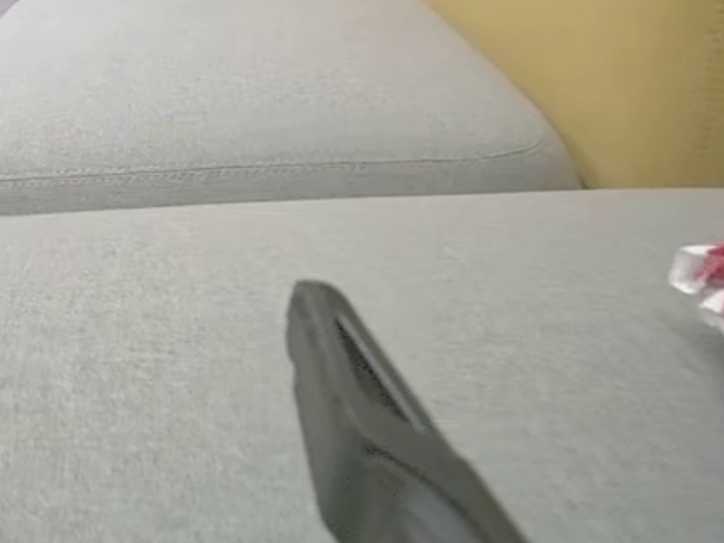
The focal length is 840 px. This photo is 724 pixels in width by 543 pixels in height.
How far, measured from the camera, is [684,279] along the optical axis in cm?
34.4

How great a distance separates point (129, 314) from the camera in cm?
32.4

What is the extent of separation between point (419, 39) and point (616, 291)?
504mm

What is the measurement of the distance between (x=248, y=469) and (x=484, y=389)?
0.09 m

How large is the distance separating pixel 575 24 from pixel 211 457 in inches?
22.25

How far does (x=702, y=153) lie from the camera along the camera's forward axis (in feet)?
2.05

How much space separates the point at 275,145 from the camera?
617 millimetres

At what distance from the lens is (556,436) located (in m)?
0.29

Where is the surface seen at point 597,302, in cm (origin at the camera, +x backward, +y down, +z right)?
(-36.5, 1.2, 8.7)

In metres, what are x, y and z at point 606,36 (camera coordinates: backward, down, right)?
(-0.676, -0.171, 0.170)

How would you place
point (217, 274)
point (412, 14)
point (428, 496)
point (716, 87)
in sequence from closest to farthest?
point (428, 496), point (217, 274), point (716, 87), point (412, 14)

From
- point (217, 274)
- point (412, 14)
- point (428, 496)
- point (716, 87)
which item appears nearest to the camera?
point (428, 496)

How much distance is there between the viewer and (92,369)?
290 mm

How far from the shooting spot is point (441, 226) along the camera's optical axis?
43.0cm

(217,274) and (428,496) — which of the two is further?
(217,274)

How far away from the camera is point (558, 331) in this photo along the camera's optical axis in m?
0.34

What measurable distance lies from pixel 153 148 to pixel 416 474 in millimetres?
555

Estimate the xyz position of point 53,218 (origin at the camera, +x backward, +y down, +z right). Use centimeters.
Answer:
(-42.7, -2.8, -16.2)

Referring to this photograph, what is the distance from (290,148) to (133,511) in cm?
41.3

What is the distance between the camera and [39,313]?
321mm

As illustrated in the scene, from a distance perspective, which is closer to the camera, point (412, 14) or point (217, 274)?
point (217, 274)

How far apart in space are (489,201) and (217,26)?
0.43 m

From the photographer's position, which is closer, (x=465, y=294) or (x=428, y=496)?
(x=428, y=496)
